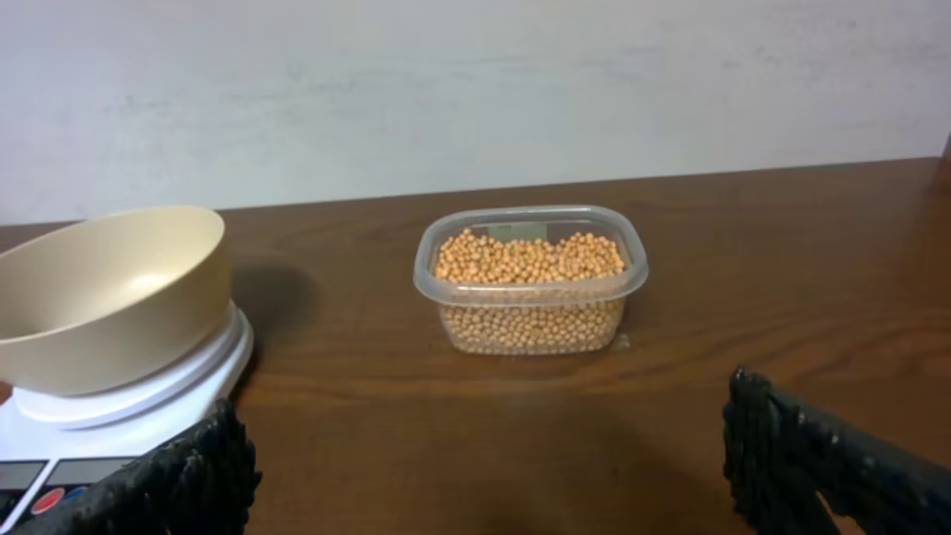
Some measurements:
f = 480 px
Projected onto the approach axis, the distance from the fingertips to the scale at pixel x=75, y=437 comes to 15.0 cm.
To be in line with the scale, the fingertips should slide 24.5 cm to the left.
